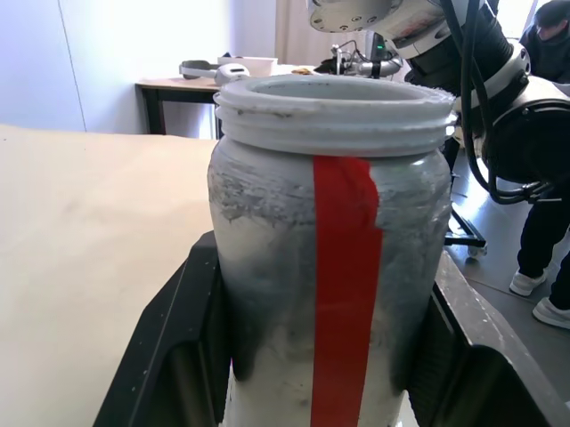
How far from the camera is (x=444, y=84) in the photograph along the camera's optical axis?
248mm

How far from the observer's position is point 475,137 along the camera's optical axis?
262 mm

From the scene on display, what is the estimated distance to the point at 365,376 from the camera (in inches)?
2.61

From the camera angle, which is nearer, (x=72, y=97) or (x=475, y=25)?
(x=475, y=25)

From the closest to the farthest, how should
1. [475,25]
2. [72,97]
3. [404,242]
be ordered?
[404,242] < [475,25] < [72,97]

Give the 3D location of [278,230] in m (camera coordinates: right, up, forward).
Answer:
(-0.001, -0.003, 0.057)

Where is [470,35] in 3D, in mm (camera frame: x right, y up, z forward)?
(110, 107, 205)

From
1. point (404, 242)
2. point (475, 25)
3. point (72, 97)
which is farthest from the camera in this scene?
point (72, 97)

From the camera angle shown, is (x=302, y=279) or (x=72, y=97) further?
(x=72, y=97)

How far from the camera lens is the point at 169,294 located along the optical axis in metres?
0.066

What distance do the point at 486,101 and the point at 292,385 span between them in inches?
9.41

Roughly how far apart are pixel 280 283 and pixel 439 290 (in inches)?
1.21

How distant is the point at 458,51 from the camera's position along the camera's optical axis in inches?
8.85

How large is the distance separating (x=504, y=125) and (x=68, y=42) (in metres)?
0.951

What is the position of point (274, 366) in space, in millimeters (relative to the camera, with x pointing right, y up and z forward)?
(-2, -29, 67)

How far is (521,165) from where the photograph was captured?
24.9 cm

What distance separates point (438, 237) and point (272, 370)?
4.0 centimetres

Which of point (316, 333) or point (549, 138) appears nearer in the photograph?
point (316, 333)

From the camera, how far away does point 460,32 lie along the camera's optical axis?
0.697 ft

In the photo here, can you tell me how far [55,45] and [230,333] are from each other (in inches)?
38.69

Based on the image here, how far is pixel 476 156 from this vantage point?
10.86 inches

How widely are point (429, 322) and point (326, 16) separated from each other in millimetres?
208

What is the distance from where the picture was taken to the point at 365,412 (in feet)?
0.233
